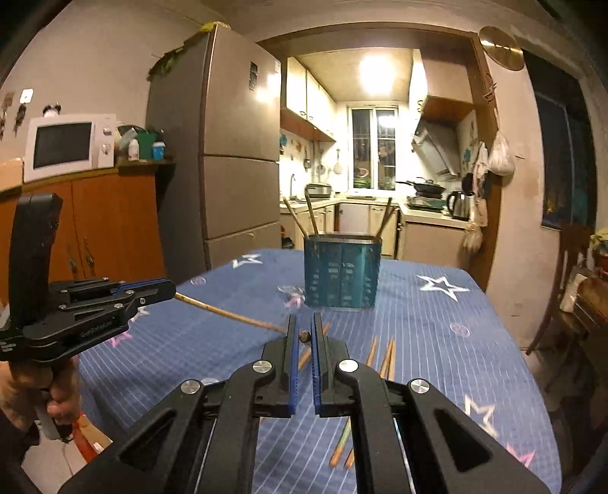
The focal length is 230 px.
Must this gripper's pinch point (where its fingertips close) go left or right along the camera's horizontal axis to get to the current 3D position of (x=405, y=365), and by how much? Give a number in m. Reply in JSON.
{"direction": "right", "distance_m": 0.143}

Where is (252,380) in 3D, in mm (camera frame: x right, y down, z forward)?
(-17, 41, 71)

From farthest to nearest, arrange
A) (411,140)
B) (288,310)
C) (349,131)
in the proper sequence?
(349,131), (411,140), (288,310)

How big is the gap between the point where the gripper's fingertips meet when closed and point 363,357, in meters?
0.227

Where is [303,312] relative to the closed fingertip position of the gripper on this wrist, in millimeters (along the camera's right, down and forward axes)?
(-1, 67, 315)

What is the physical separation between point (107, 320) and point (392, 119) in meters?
3.782

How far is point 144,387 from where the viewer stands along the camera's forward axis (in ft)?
0.743

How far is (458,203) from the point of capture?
1.390 metres

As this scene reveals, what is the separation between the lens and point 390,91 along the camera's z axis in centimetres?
231.8

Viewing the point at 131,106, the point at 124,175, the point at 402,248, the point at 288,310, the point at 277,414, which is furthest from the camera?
the point at 402,248

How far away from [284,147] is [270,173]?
5.164 feet

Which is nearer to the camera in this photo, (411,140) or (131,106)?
(131,106)

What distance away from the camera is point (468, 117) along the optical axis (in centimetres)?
123.9

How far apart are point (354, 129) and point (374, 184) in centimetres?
90.2

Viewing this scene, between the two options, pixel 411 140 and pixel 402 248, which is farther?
pixel 411 140

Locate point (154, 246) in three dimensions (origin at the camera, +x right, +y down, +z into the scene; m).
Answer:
(-0.666, -0.057, 0.896)

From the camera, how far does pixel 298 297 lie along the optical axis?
50.2cm

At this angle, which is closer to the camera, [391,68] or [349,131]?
[391,68]

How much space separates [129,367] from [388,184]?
3603mm

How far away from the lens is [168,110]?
85.3 centimetres

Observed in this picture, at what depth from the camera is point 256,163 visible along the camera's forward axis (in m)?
1.084

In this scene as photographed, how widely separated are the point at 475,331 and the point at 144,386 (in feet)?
1.789

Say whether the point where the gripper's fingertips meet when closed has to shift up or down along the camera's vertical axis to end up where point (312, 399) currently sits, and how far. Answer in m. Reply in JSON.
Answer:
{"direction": "down", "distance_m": 0.129}

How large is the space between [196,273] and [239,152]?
1.920 ft

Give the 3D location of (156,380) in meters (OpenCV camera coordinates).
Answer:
(-0.202, 0.167, 0.243)

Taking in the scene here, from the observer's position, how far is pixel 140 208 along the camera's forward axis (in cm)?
79.8

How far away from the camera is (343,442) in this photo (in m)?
0.177
